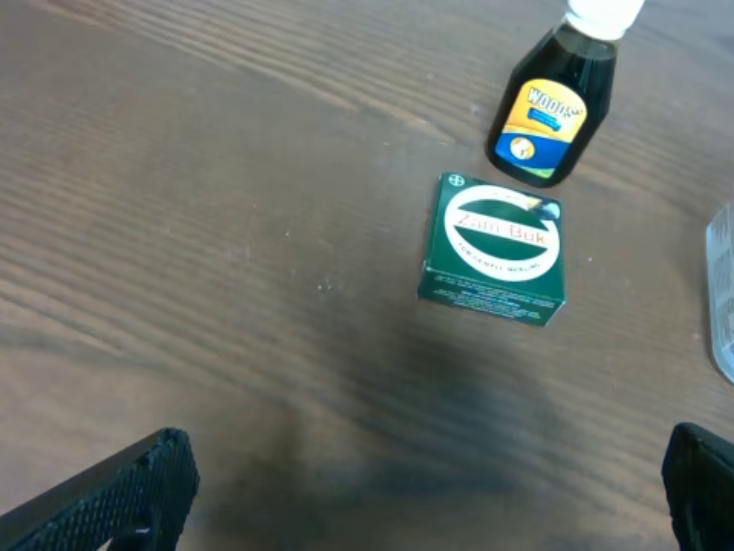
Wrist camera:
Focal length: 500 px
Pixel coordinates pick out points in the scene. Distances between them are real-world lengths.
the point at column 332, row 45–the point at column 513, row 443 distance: 10.7in
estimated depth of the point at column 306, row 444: 7.6in
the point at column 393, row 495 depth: 7.3in
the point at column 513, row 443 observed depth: 7.9in
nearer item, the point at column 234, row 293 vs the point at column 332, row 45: The point at column 234, row 293
